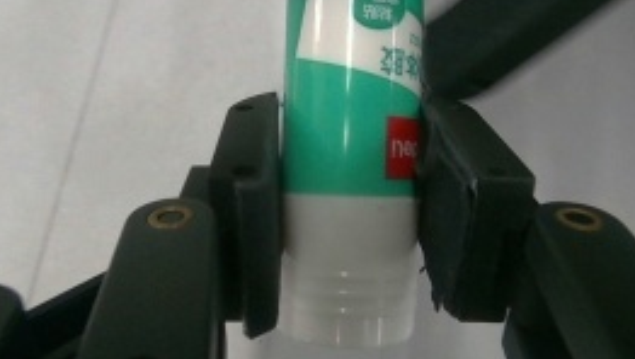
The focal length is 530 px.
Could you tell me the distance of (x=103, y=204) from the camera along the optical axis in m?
0.137

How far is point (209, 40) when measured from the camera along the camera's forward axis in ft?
0.485

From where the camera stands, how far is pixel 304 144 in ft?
0.292

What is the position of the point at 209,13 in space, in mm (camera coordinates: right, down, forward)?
(-31, -47, 149)

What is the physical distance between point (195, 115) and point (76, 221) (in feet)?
0.137

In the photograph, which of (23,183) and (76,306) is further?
(23,183)

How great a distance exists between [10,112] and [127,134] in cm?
3.1

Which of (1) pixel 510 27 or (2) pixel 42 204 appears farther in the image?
(2) pixel 42 204

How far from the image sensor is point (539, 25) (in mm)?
91

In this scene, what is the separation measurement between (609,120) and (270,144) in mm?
121

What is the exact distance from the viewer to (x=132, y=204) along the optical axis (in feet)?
0.452

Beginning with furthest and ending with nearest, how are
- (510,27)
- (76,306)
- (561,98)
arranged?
(561,98) > (510,27) > (76,306)

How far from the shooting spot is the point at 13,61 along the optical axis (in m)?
0.140

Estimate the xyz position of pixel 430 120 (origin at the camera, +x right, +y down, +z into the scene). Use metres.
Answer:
(0.019, -0.010, 0.090)

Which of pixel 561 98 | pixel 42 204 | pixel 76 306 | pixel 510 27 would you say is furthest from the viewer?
pixel 561 98

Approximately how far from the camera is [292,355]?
0.136 metres

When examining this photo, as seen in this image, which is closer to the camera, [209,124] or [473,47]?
[473,47]

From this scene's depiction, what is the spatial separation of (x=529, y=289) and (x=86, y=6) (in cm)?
13.4

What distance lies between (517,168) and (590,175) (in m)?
0.095

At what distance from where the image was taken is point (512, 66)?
0.098 m

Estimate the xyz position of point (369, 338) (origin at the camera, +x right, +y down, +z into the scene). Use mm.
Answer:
(9, 27, 90)

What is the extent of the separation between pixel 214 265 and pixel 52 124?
0.316 ft

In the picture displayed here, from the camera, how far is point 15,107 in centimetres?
13.8
